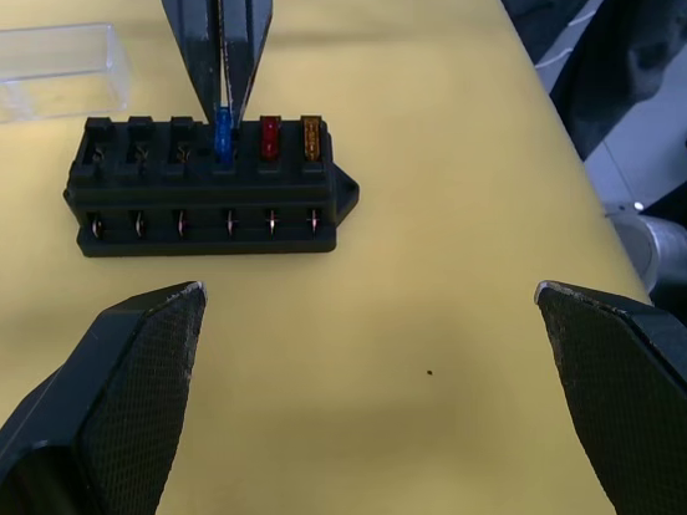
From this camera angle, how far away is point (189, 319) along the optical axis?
94mm

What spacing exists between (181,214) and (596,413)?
5.42 inches

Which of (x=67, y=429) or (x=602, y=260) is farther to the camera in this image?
(x=602, y=260)

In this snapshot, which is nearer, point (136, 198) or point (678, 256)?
point (136, 198)

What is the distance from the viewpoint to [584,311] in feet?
0.285

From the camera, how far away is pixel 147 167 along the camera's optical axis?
0.540 ft

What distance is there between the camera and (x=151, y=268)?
18.3cm

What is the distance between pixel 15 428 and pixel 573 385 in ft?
0.290

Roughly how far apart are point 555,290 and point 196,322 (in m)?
0.072

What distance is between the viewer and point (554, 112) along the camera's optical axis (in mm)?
240

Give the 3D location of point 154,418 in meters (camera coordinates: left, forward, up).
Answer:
(0.029, 0.074, -0.025)

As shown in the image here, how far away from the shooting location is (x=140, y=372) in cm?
6.9

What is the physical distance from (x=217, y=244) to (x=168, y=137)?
0.042m

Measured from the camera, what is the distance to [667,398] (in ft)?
0.215

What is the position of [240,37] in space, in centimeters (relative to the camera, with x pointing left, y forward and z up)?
(3.2, 15.1, 6.8)

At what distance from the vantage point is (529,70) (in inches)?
10.08

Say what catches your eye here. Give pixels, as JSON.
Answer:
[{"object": "cover", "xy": [20, 71]}]

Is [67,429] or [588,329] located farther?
[588,329]
